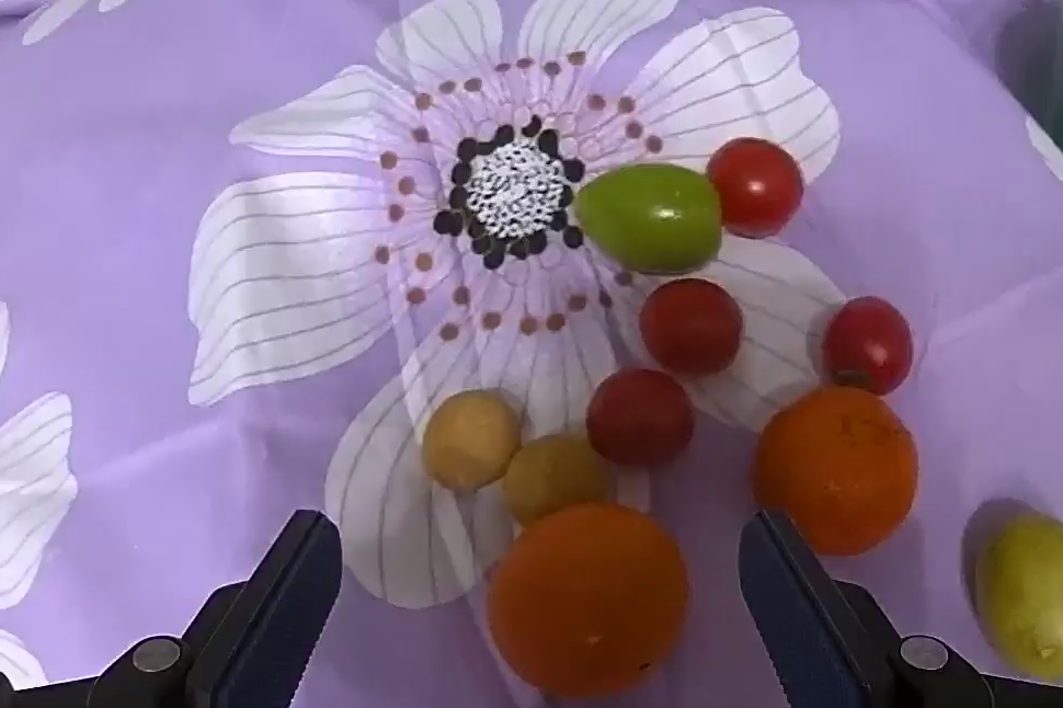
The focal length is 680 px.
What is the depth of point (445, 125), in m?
0.218
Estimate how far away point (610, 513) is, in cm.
14.4
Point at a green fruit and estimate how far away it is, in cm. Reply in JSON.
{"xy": [650, 219], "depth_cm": 19.3}
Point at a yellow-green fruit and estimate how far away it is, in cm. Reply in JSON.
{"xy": [1040, 585], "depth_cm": 12.3}
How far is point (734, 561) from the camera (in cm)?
16.5
